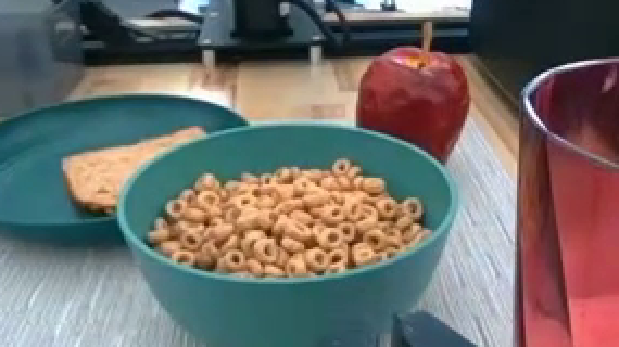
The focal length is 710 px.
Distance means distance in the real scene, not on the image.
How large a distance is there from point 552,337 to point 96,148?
401 millimetres

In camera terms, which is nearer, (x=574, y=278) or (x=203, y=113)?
(x=574, y=278)

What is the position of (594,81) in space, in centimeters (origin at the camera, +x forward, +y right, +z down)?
(19.9, 8.0, -2.6)

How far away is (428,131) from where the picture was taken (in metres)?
0.442

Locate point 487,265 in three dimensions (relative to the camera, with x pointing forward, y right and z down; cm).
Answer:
(38.7, 9.9, 5.1)

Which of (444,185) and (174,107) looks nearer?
(444,185)

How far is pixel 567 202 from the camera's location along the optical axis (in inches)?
6.26

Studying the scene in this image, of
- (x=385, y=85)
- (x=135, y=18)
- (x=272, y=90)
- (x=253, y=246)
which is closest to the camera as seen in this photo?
(x=253, y=246)

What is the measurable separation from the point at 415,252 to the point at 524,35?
0.335 m

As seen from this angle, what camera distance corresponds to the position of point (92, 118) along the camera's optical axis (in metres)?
0.528

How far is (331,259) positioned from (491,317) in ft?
0.317

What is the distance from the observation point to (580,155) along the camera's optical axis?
5.97 inches

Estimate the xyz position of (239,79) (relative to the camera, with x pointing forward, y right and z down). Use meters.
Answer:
(0.679, -0.066, -0.089)

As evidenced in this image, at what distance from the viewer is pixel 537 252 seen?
174mm

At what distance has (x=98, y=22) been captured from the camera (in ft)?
2.321

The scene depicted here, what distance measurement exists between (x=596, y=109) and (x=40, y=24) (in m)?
0.489

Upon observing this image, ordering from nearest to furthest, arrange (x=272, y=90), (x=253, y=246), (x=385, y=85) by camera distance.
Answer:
(x=253, y=246) < (x=385, y=85) < (x=272, y=90)

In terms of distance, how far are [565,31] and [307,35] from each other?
29.2cm

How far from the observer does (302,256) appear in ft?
1.009

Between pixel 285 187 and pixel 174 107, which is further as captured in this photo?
pixel 174 107

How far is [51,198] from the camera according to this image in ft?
1.481

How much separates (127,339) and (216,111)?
0.210m

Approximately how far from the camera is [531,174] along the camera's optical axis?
6.71 inches
